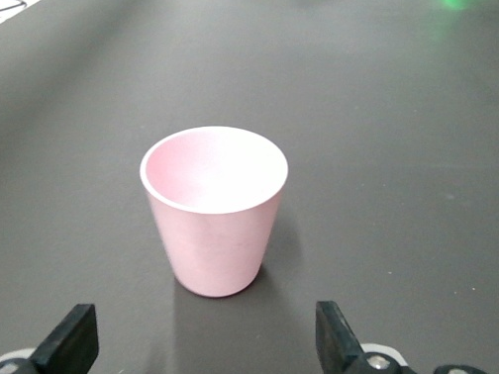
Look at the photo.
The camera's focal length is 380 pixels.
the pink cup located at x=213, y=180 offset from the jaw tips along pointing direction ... 81 millimetres
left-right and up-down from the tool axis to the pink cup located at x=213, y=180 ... left: 2 millimetres and up: 58 millimetres
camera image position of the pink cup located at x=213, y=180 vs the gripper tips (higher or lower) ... higher
